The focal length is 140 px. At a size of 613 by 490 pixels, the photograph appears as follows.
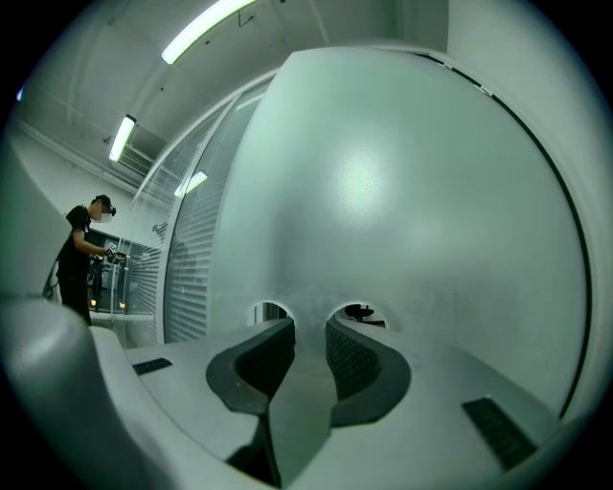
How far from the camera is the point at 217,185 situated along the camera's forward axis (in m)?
0.377

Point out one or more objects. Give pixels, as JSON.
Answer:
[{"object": "glass door", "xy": [402, 192]}]

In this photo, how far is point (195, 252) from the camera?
1.093ft
